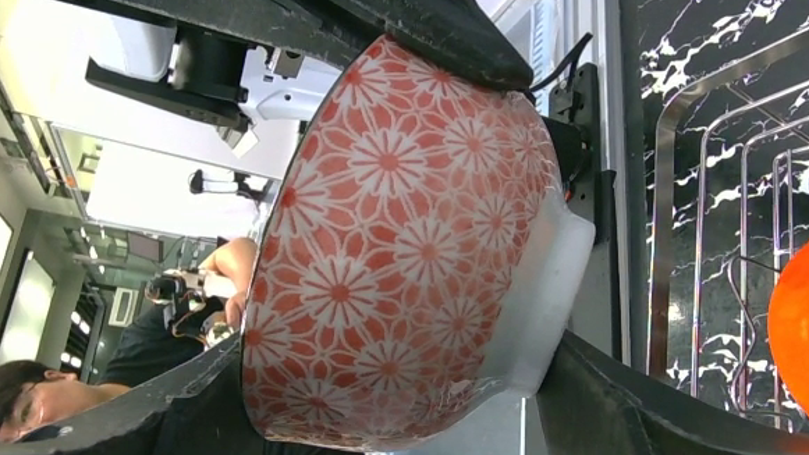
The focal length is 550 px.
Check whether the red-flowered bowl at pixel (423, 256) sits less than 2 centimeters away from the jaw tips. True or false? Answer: False
